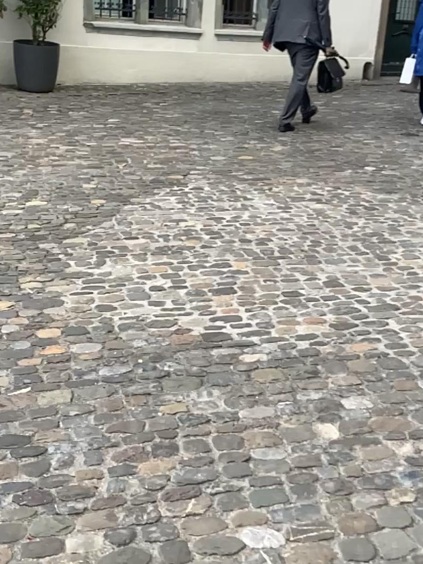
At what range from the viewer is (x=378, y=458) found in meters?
2.51

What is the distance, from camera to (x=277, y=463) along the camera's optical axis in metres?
2.48

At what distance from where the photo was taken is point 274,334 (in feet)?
11.1

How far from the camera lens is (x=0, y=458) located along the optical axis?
247 cm

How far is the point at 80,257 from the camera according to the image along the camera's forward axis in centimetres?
427

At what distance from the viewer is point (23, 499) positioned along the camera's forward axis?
2.29m

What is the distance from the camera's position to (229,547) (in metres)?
2.11

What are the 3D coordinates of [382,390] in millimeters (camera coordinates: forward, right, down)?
(2942, 595, 378)

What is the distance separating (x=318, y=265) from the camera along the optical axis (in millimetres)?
4240

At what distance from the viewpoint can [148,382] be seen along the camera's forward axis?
2.97 m

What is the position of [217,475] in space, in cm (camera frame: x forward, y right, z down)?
(242, 2, 55)

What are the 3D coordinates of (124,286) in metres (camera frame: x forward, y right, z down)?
(3.89, -0.40, 0.02)
